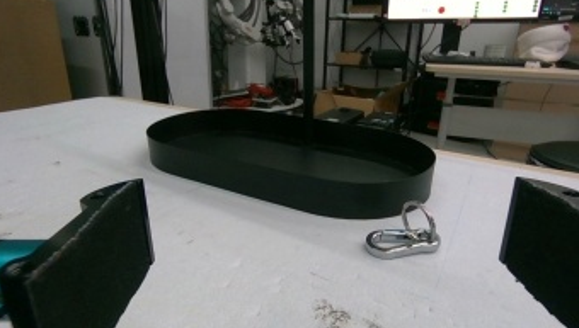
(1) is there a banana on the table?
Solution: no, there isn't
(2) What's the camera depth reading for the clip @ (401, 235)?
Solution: Looks like 0.241 m.
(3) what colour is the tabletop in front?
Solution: white
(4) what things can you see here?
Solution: a black oval tray and a silver carabiner with a ring on a white table, with gripper jaws at the sides and shelves, boxes and a screen behind.
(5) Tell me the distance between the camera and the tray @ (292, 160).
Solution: Maybe 0.383 m.
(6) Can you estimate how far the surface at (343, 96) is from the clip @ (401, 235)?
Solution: About 2.549 m.
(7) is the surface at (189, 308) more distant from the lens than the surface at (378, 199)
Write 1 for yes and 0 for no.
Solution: 0
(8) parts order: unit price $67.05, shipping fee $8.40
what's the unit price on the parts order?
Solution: the unit price is $67.05.
